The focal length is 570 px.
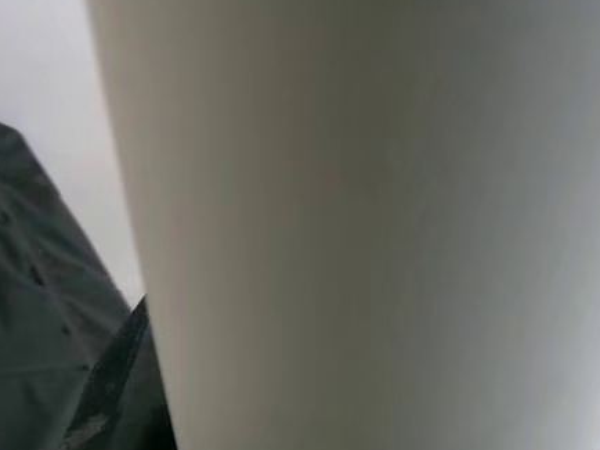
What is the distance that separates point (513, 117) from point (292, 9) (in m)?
0.020

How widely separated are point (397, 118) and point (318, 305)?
0.060 ft

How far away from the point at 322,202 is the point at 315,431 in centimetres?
2.4

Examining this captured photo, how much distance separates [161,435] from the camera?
64mm

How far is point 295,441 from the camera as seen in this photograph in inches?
2.31

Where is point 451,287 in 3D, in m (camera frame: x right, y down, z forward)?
(0.014, 0.006, 0.051)

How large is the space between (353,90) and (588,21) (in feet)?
0.064

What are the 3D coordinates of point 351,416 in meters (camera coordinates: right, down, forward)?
(0.005, 0.019, 0.056)

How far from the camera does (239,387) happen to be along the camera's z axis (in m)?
0.059

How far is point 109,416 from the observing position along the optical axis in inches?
2.50

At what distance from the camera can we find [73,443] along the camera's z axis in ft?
0.203

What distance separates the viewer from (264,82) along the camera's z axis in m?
0.046

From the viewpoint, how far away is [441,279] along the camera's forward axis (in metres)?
0.051

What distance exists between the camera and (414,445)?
5.7 centimetres

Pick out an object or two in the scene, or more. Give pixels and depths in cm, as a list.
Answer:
- leg (394, 220): 4.8 cm
